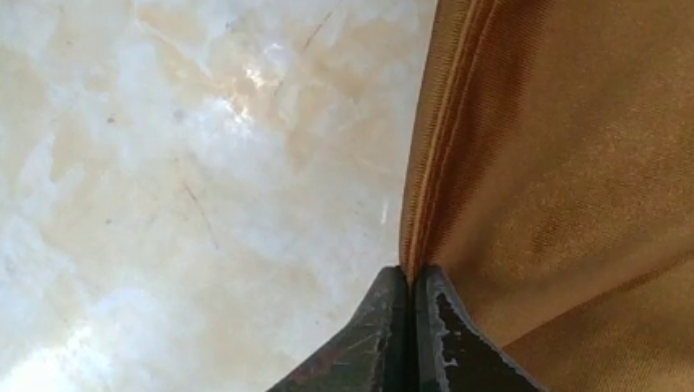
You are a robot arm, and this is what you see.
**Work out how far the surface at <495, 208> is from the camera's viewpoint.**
14.8cm

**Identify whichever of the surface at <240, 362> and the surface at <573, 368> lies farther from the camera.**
the surface at <240, 362>

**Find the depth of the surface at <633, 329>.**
14.6cm

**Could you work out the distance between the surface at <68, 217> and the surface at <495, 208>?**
13.0cm

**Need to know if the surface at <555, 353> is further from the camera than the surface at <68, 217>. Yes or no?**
no

